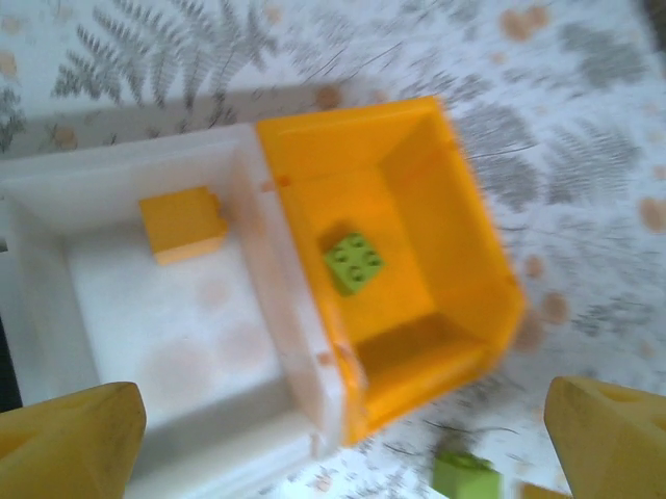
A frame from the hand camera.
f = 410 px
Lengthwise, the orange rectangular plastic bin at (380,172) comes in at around 180 mm.
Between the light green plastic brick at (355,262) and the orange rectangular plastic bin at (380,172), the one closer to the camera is the light green plastic brick.
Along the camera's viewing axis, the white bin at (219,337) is 249 mm out.
